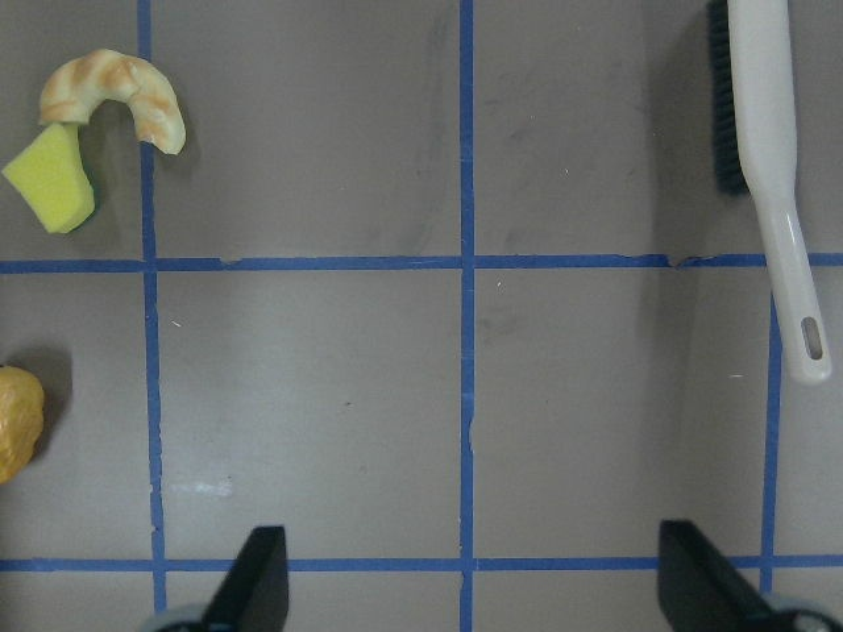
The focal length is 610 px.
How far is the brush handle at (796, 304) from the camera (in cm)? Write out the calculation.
True span ≈ 12.4 cm
Opposite edges: (777, 198), (812, 384)
Span in the image = √((812 - 777)² + (384 - 198)²) = 189 px
Distance from the camera = focal length × true span / span in the image = 610 × 12.4 / 189 = 40.0 cm
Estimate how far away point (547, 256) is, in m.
0.467
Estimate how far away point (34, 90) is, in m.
0.461
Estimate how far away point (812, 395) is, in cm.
47.3
